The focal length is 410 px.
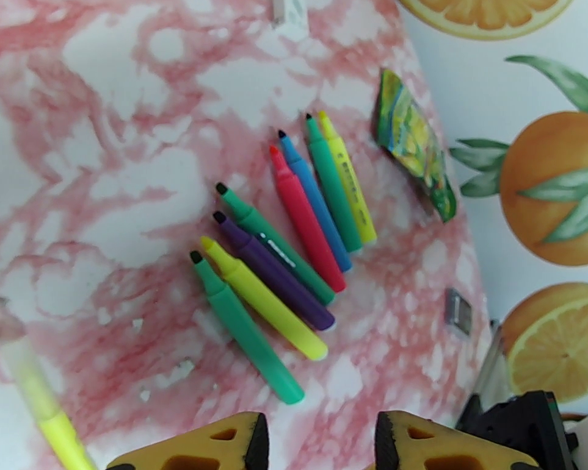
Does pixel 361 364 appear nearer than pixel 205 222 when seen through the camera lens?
No

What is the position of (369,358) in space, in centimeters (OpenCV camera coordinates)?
(6.4, 10.8, 34.5)

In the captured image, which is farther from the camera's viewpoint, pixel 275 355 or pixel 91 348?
pixel 275 355

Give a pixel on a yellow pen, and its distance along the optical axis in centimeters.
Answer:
(56, 430), 13.8 centimeters

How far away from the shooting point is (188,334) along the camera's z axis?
218mm

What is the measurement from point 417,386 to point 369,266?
0.155 metres

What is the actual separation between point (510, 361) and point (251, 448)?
0.802 metres

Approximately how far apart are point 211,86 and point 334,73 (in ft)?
0.540

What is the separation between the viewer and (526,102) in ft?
1.863

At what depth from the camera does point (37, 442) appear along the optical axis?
0.138 m

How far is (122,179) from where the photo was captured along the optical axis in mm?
201

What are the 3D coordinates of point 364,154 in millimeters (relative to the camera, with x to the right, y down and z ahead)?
(68, -78, 395)

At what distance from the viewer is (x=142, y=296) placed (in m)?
0.200

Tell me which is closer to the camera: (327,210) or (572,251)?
(327,210)

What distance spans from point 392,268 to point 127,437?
296mm

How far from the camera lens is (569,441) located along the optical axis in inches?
4.61

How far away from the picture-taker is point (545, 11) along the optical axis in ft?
1.616

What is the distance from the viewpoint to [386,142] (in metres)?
0.403
